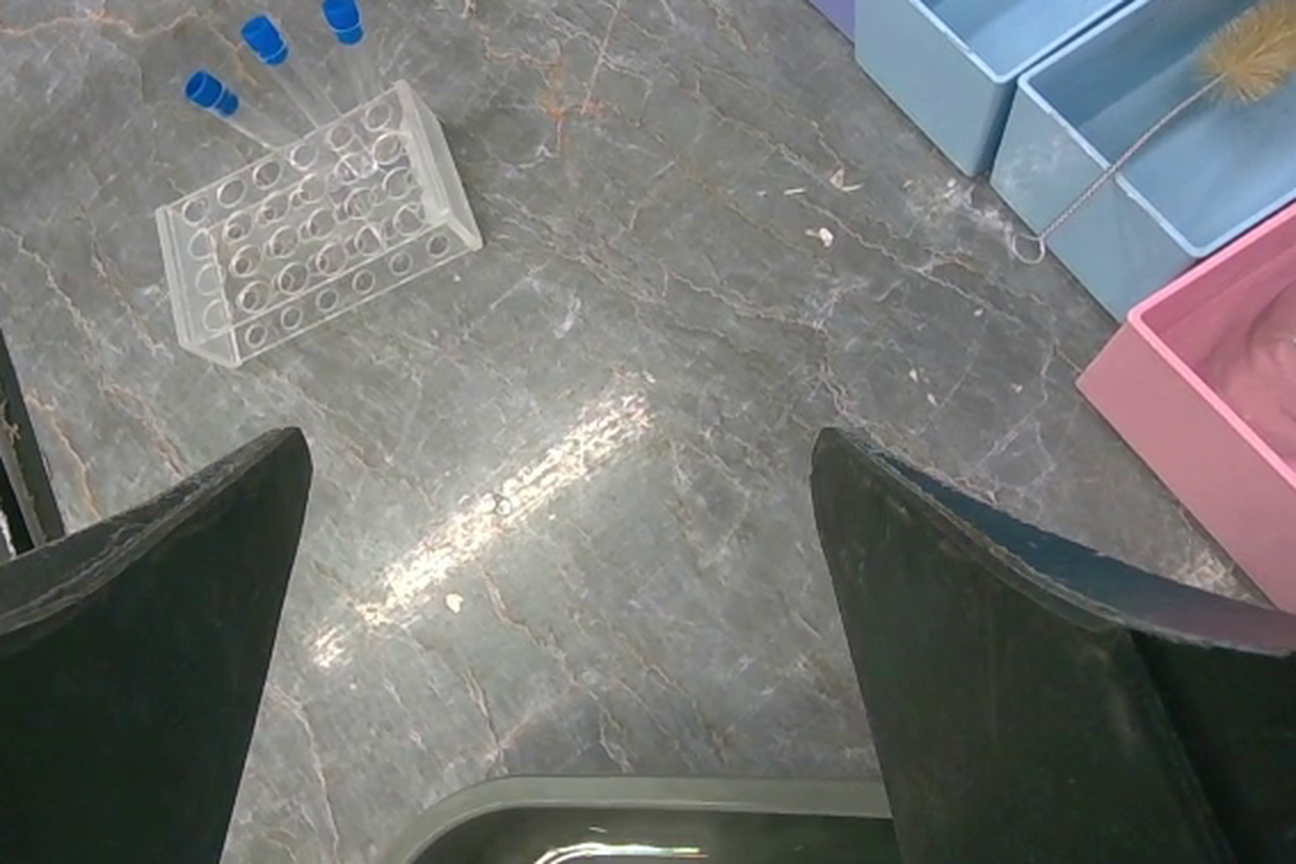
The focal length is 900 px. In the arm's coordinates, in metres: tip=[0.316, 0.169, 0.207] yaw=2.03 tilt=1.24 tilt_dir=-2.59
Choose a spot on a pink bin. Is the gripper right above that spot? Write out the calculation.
Pink bin: pixel (1242, 490)
Spot straight below the gripper: (704, 572)
Gap right in the image ≈ 0.156 m
Gap up in the image ≈ 0.011 m
Image right, in the arm's axes = (cos(yaw), sin(yaw)) = (cos(2.03), sin(2.03)) = (-0.443, 0.896)
Image up, in the arm's axes = (-sin(yaw), cos(yaw)) = (-0.896, -0.443)
Move = gap right × image right + gap up × image up = 0.156 × (-0.443, 0.896) + 0.011 × (-0.896, -0.443) = (-0.079, 0.135) m
New position = tip + move = (0.316, 0.169) + (-0.079, 0.135) = (0.237, 0.304) m
Length of the move = √((-0.079)² + 0.135²) = 0.156 m
Lined up (within 0.02 m)? 0.156 ≥ 0.02, so no
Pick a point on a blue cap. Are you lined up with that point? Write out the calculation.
Blue cap: pixel (341, 14)
Spot straight below the gripper: (704, 572)
Gap right in the image ≈ -0.117 m
Gap up in the image ≈ 0.205 m
Image right, in the arm's axes = (cos(yaw), sin(yaw)) = (cos(2.03), sin(2.03)) = (-0.443, 0.896)
Image up, in the arm's axes = (-sin(yaw), cos(yaw)) = (-0.896, -0.443)
Move = gap right × image right + gap up × image up = -0.117 × (-0.443, 0.896) + 0.205 × (-0.896, -0.443) = (-0.132, -0.196) m
New position = tip + move = (0.316, 0.169) + (-0.132, -0.196) = (0.184, -0.027) m
Length of the move = √((-0.132)² + (-0.196)²) = 0.236 m
Lined up (within 0.02 m)? 0.236 ≥ 0.02, so no
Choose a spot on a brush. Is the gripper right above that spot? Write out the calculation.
Brush: pixel (1251, 56)
Spot straight below the gripper: (704, 572)
Gap right in the image ≈ 0.187 m
Gap up in the image ≈ 0.144 m
Image right, in the arm's axes = (cos(yaw), sin(yaw)) = (cos(2.03), sin(2.03)) = (-0.443, 0.896)
Image up, in the arm's axes = (-sin(yaw), cos(yaw)) = (-0.896, -0.443)
Move = gap right × image right + gap up × image up = 0.187 × (-0.443, 0.896) + 0.144 × (-0.896, -0.443) = (-0.212, 0.104) m
New position = tip + move = (0.316, 0.169) + (-0.212, 0.104) = (0.104, 0.273) m
Length of the move = √((-0.212)² + 0.104²) = 0.236 m
Lined up (within 0.02 m)? 0.236 ≥ 0.02, so no
